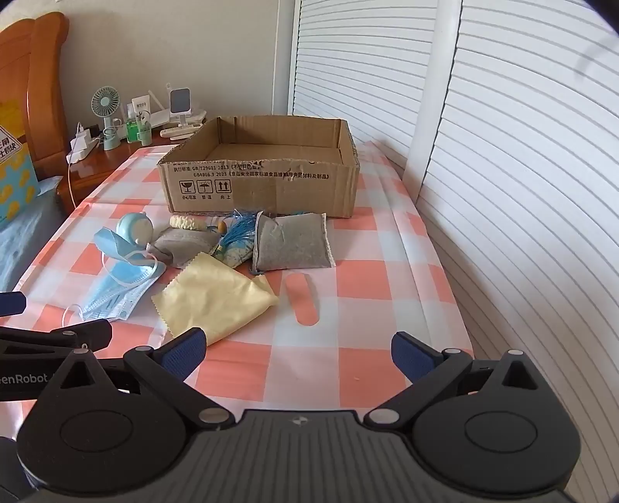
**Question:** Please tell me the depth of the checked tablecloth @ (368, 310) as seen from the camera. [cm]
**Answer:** Its depth is about 26.8 cm.

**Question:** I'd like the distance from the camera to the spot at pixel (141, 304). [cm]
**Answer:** It's roughly 25.9 cm from the lens.

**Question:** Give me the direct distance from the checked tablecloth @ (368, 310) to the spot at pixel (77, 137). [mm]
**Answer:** The distance is about 969 mm.

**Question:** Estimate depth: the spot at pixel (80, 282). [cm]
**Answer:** The depth is 27.4 cm.

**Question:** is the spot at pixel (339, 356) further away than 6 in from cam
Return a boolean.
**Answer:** True

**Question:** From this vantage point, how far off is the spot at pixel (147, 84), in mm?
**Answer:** That's 805 mm.

